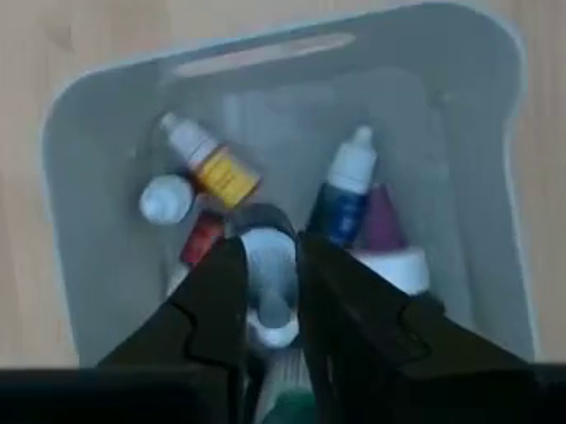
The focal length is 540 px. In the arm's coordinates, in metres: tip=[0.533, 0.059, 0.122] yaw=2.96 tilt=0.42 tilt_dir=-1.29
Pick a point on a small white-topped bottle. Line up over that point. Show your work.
Small white-topped bottle: pixel (271, 324)
Going straight down, the gripper lands at: (264, 249)
Gap right in the picture ≈ 0.003 m
Gap up in the picture ≈ -0.014 m
Picture right, in the arm's axes = (cos(yaw), sin(yaw)) = (cos(2.96), sin(2.96)) = (-0.984, 0.181)
Picture up, in the arm's axes = (-sin(yaw), cos(yaw)) = (-0.181, -0.984)
Move = gap right × picture right + gap up × picture up = 0.003 × (-0.984, 0.181) + (-0.014) × (-0.181, -0.984) = (0.000, 0.014) m
Target = tip + move = (0.533, 0.059) + (0.000, 0.014) = (0.533, 0.073) m
Length of the move = √(0.000² + 0.014²) = 0.014 m
Lined up before moving (within 0.02 m)? 0.014 < 0.02, so yes
